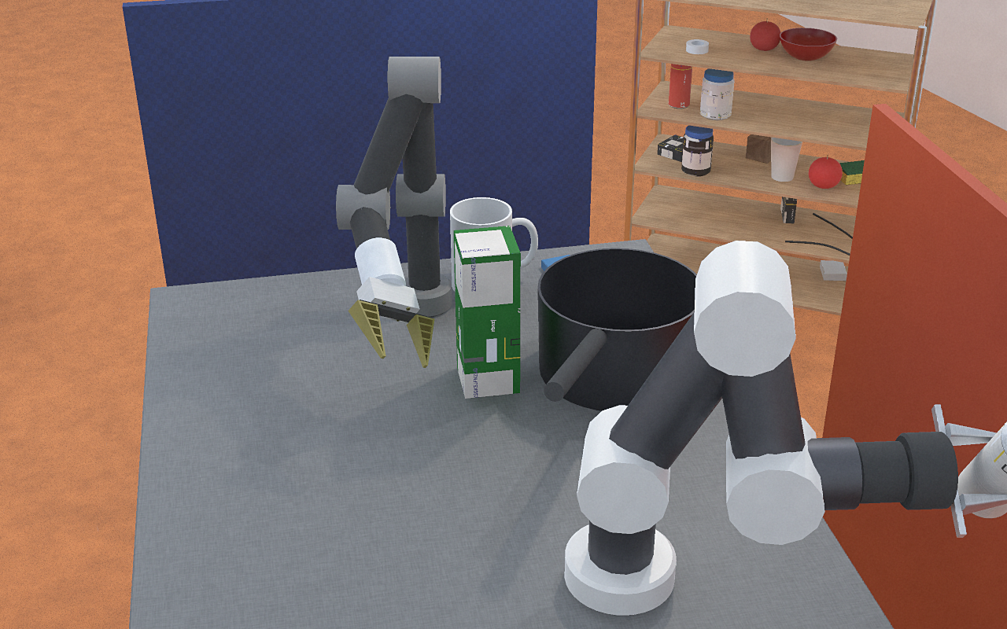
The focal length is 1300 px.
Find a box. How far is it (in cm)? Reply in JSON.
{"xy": [488, 310], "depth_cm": 149.7}
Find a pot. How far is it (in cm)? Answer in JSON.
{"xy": [612, 304], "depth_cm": 167.5}
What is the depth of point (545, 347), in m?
1.552
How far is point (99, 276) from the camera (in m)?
3.451
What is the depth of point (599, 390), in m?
1.517
